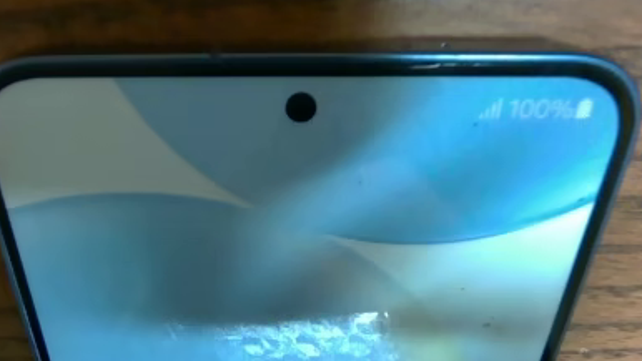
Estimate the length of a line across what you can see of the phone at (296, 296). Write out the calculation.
Real span ≈ 8.1 cm
Endpoints: (19, 296), (576, 296)
Apparent span = 576 − 19 = 557 px
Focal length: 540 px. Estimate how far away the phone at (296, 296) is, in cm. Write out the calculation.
Distance = focal length × real span ÷ apparent span = 540 × 8.1 ÷ 557 = 7.9 cm
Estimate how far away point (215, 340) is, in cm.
8.1
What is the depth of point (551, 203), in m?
0.070
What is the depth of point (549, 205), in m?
0.071
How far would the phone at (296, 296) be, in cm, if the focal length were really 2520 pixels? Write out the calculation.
Distance = focal length × real span ÷ apparent span = 2520 × 8.1 ÷ 557 = 36.6 cm
